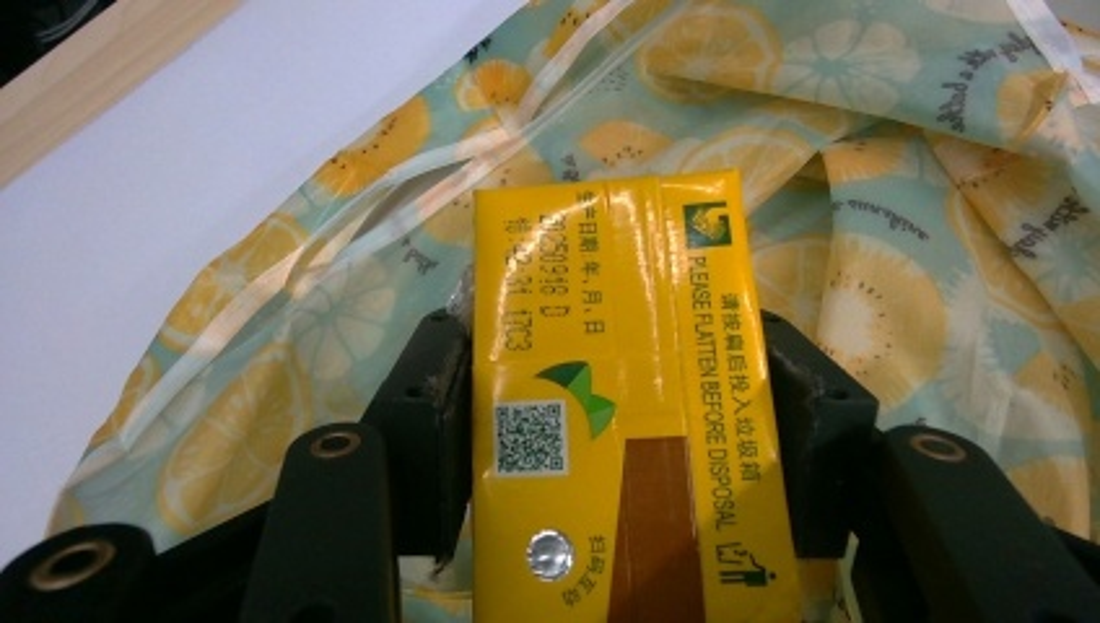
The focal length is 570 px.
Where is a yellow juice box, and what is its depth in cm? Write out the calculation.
Position in the image: (631, 525)
Edge pixels: (475, 403), (768, 395)
Size in the image = sqrt((768 - 475)^2 + (403 - 395)^2) = 293 px
Real size: about 3.6 cm
Depth = focal length * real size / size in the image = 570 * 3.6 / 293 = 7.0 cm
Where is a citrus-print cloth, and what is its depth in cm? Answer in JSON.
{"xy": [898, 115], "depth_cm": 15.0}
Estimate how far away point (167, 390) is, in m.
0.148
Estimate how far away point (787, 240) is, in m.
0.177
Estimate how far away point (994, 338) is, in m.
0.132
